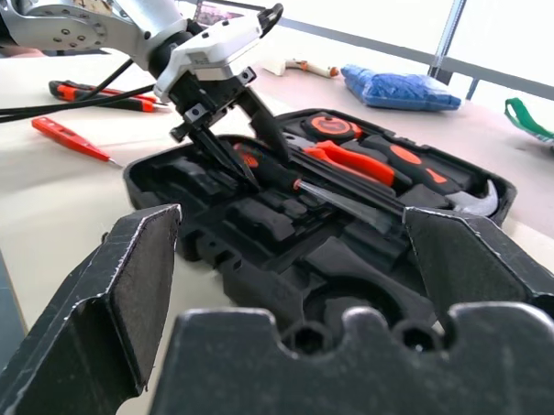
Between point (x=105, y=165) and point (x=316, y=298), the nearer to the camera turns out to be point (x=316, y=298).
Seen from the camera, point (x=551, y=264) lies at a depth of 12 inches.
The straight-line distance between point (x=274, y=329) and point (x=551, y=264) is 13 inches.
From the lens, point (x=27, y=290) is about 8 inches away.
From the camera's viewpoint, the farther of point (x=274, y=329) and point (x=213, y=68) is point (x=213, y=68).
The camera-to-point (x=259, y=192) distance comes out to 12 inches.
